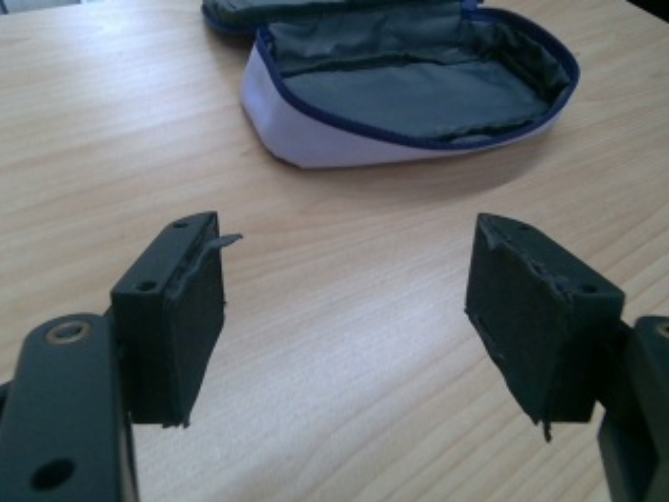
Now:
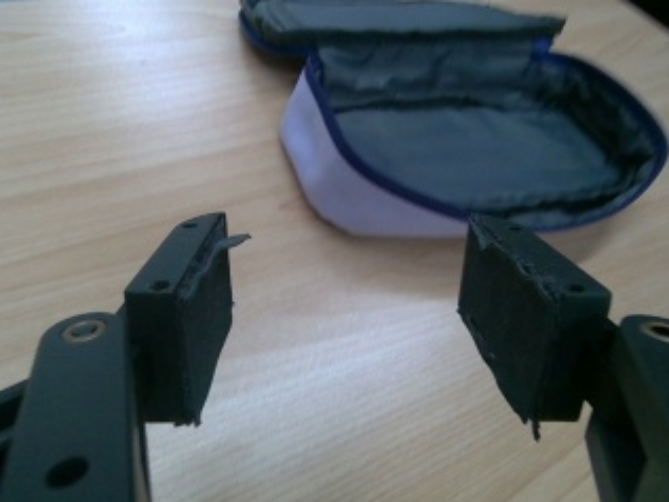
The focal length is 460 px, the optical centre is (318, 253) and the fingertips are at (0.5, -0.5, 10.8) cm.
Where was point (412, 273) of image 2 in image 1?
[359, 196]
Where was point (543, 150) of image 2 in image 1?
[478, 92]
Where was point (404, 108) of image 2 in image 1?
[350, 68]
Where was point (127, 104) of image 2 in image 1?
[108, 86]
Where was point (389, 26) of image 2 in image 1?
out of view
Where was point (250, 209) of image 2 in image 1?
[216, 158]
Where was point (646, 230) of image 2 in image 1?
[575, 152]
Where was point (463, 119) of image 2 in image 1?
[404, 73]
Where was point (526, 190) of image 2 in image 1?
[460, 124]
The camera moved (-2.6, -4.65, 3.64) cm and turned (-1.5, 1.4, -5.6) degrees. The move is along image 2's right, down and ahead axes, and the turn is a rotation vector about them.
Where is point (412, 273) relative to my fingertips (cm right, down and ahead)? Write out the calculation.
Match in image 1: (359, 196)
Lens distortion: small
Without the rotation = (359, 196) rotated by (1.5, -1.4, 5.6) degrees = (354, 188)
Disparity in y = 188 − 273 = -85 px
Pixels from centre = 188 − 253 = -65 px
Depth = (focal length × move down − pixels from centre × move ahead) ÷ disparity = (460 × (-4.65) − (-65) × 3.64) ÷ (-85) = (-2139 − (-236.6)) ÷ (-85) = -1902.4 ÷ (-85) = 22.4 cm
Right of the camera = (x − centre x) × depth ÷ focal length = (412 − 318) × 22.4 ÷ 460 = 4.6 cm
Down from the camera = (y − centre y) × depth ÷ focal length = (273 − 253) × 22.4 ÷ 460 = 1.0 cm
Offset = (right, down, depth) − fingertips = (4.6, 1.0, 22.4) − (0.5, -0.5, 10.8) = (4.1, 1.5, 11.6) cm
Between the fingers? no
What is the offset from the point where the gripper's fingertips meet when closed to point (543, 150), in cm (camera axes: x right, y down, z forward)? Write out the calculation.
Match in image 1: (478, 92)
Lens distortion: small
Without the rotation = (478, 92) rotated by (1.5, -1.4, 5.6) degrees = (482, 96)
Disparity in x = 482 − 543 = -61 px
Pixels from centre = 482 − 318 = 164 px
Depth = (focal length × move right − pixels from centre × move ahead) ÷ disparity = (460 × (-2.6) − 164 × 3.64) ÷ (-61) = (-1196 − 596.96) ÷ (-61) = -1792.96 ÷ (-61) = 29.4 cm
Right of the camera = (x − centre x) × depth ÷ focal length = (543 − 318) × 29.4 ÷ 460 = 14.4 cm
Down from the camera = (y − centre y) × depth ÷ focal length = (150 − 253) × 29.4 ÷ 460 = -6.6 cm
Offset = (right, down, depth) − fingertips = (14.4, -6.6, 29.4) − (0.5, -0.5, 10.8) = (13.9, -6.1, 18.6) cm
Between the fingers? no
